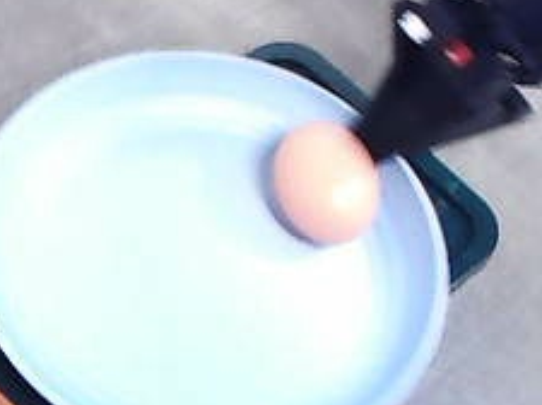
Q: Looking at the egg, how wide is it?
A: It measures about 0.05 m.
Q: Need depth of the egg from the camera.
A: About 0.50 m.
